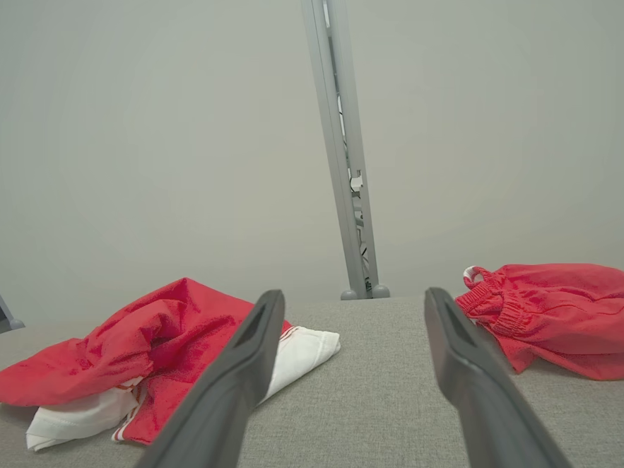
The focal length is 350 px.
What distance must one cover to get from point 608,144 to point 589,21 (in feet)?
0.70

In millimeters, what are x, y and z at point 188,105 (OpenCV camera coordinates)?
(-243, -254, 723)

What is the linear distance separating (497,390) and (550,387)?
0.26 m

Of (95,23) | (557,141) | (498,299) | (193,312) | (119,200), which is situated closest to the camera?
(498,299)

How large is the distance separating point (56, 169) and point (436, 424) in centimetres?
93.0

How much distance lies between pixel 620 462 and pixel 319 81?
0.66 m

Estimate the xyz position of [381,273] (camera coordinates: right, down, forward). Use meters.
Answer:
(0.155, 0.089, 0.769)

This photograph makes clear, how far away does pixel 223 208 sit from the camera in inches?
30.76

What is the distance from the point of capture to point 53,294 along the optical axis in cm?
96.6

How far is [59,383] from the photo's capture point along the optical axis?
29.7 centimetres

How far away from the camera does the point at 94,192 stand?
2.739ft

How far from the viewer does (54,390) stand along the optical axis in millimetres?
294

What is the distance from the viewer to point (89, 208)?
33.51 inches

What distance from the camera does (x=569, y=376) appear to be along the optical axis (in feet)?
0.86

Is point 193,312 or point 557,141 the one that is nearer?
point 193,312

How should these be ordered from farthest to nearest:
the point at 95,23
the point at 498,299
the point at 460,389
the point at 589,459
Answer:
the point at 95,23
the point at 498,299
the point at 589,459
the point at 460,389

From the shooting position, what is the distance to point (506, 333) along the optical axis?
0.28m

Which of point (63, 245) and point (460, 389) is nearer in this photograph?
point (460, 389)

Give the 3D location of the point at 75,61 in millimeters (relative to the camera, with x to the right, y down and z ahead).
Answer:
(-472, -345, 740)

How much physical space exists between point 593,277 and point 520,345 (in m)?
0.11

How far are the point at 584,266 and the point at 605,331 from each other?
0.10 metres

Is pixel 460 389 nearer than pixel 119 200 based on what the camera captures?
Yes

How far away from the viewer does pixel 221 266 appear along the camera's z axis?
83.0 cm
